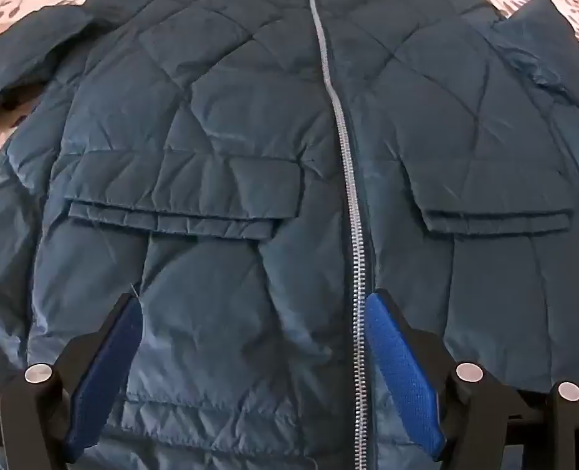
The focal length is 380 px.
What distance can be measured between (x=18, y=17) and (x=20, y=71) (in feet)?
0.90

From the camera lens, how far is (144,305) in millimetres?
191

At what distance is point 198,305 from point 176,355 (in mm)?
29

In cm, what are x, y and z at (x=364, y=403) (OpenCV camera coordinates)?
(3.8, 8.4, 17.5)

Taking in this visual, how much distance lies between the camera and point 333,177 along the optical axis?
0.23 m

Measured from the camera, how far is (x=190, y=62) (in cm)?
27.0

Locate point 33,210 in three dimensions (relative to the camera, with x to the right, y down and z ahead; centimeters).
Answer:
(-16.9, -1.4, 21.3)

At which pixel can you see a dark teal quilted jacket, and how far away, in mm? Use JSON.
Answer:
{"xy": [246, 154], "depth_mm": 236}

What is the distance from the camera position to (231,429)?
6.46 inches

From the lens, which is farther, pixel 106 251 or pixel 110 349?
pixel 106 251

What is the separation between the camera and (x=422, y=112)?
260 millimetres

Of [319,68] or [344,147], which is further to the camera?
[319,68]

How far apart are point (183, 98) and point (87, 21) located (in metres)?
0.15

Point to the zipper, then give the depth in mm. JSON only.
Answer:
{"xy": [349, 178], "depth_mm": 230}

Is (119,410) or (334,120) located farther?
(334,120)

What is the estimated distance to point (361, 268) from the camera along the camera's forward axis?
7.88 inches

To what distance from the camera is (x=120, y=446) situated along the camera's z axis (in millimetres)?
154

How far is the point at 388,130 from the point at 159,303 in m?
0.18

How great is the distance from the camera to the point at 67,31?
0.905 ft
